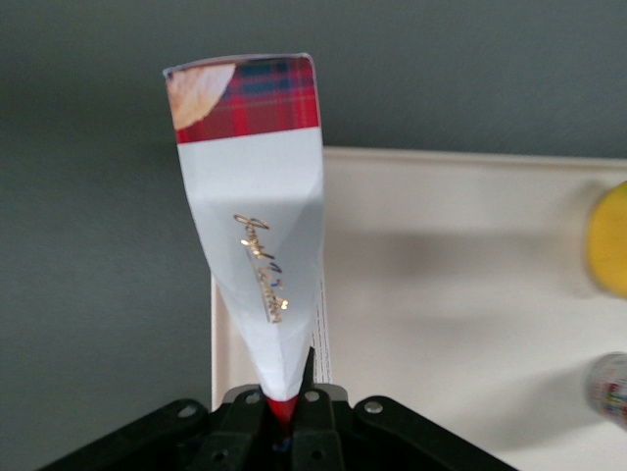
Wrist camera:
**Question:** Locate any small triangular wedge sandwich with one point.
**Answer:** Not found

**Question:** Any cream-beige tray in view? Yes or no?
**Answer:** Yes

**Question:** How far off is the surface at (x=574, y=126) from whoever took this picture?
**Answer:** 11.0 inches

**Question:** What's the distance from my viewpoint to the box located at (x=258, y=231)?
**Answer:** 3.8 inches

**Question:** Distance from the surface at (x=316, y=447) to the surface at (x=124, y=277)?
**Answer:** 8.3 inches

